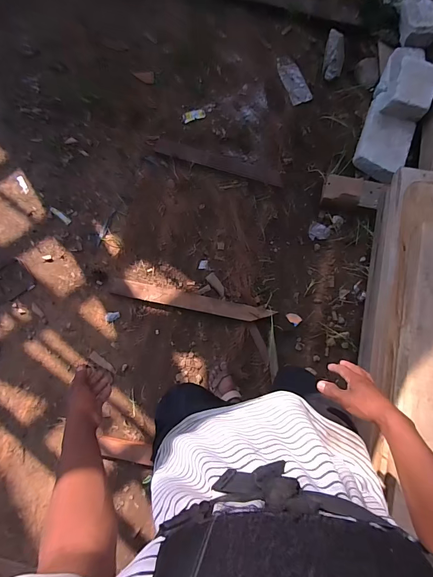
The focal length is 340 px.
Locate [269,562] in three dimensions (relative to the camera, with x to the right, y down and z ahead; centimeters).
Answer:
(2.8, 14.8, 18.1)

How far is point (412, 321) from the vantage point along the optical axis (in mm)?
1043

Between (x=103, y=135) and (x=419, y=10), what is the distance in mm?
1414

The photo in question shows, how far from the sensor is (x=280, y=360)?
1.345 m

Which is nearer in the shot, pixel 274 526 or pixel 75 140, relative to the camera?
pixel 274 526

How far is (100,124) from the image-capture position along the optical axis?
151.0cm

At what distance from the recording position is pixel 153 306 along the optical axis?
1407 mm

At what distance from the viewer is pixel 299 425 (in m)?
0.483

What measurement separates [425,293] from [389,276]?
18.9cm

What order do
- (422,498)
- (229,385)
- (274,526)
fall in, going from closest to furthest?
(274,526)
(422,498)
(229,385)

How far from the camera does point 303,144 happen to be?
1.478 metres

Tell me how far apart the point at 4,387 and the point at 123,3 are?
1785 millimetres

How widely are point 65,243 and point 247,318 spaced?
85.0 cm

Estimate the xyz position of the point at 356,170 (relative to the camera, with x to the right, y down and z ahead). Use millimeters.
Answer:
(615, -519, 1467)

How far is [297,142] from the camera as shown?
1.473 meters

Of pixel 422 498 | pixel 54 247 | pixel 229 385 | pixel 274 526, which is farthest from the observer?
pixel 54 247

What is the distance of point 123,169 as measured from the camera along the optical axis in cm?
147.5

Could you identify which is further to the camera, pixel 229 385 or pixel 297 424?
pixel 229 385

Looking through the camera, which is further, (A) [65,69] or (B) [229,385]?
(A) [65,69]

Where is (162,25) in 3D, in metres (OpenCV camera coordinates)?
(-0.252, -1.224, 1.559)

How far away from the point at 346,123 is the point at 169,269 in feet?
3.354

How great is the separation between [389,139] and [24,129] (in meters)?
1.581

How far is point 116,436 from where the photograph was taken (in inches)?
51.90
